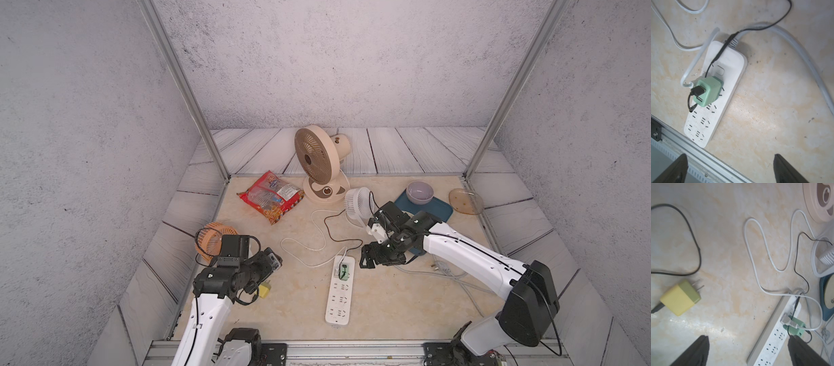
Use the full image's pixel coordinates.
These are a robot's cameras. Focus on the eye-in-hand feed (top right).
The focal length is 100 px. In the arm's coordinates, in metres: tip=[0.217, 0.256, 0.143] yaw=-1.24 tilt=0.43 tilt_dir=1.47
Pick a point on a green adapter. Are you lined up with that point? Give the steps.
Green adapter: pixel (709, 90)
Spot straight below the gripper: (755, 104)
Error right in the picture ≈ -0.059 m
Error up in the picture ≈ 0.038 m
Picture right, in the arm's axes = (cos(yaw), sin(yaw)) = (cos(-1.24), sin(-1.24)) = (0.325, -0.946)
Picture up, in the arm's axes = (-sin(yaw), cos(yaw)) = (0.946, 0.325)
Move = error right * picture right + error up * picture up = -0.059 * (0.325, -0.946) + 0.038 * (0.946, 0.325) = (0.017, 0.068) m
Goal = tip + move = (0.217, 0.256) + (0.017, 0.068) = (0.234, 0.324) m
Distance to move = sqrt(0.017^2 + 0.068^2) = 0.070 m
Lined up (within 0.02 m)? 0.070 >= 0.02, so no
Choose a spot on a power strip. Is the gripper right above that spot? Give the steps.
Power strip: pixel (712, 123)
Spot straight below the gripper: (755, 104)
Error right in the picture ≈ -0.085 m
Error up in the picture ≈ -0.044 m
Picture right, in the arm's axes = (cos(yaw), sin(yaw)) = (cos(-1.24), sin(-1.24)) = (0.325, -0.946)
Picture up, in the arm's axes = (-sin(yaw), cos(yaw)) = (0.946, 0.325)
Move = error right * picture right + error up * picture up = -0.085 * (0.325, -0.946) + (-0.044) * (0.946, 0.325) = (-0.069, 0.066) m
Goal = tip + move = (0.217, 0.256) + (-0.069, 0.066) = (0.148, 0.322) m
Distance to move = sqrt((-0.069)^2 + 0.066^2) = 0.095 m
Lined up (within 0.02 m)? 0.095 >= 0.02, so no
